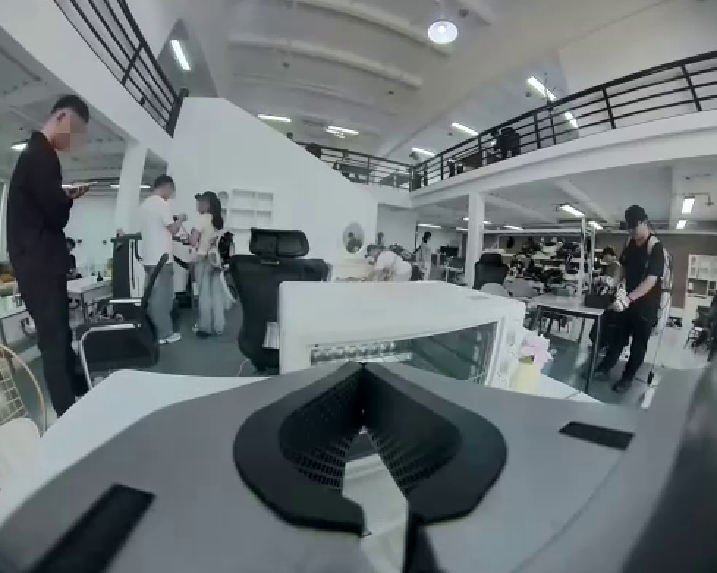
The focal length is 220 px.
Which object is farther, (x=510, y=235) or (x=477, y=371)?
(x=510, y=235)

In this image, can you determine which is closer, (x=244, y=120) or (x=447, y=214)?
(x=244, y=120)

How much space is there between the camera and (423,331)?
0.292 metres

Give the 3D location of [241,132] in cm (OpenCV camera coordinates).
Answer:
(-211.1, -264.9, 307.3)

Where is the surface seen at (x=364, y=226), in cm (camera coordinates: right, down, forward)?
(11.7, -120.8, 434.4)

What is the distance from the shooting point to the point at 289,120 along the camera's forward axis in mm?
6648

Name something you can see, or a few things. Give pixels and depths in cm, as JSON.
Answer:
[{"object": "oven", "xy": [376, 315], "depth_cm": 29.3}]

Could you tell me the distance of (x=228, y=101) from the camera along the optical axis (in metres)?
2.865

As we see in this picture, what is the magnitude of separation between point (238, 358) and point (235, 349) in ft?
0.590

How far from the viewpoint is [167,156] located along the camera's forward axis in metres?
2.738

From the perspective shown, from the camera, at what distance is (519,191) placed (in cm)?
359.5

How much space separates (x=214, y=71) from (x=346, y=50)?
345.0 centimetres

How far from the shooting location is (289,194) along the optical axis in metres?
3.589

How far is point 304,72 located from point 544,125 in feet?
20.650

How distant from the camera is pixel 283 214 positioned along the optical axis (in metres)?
3.617

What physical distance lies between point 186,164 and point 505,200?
702.8cm

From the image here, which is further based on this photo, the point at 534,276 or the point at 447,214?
the point at 447,214

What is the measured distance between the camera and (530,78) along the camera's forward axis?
314.8 centimetres
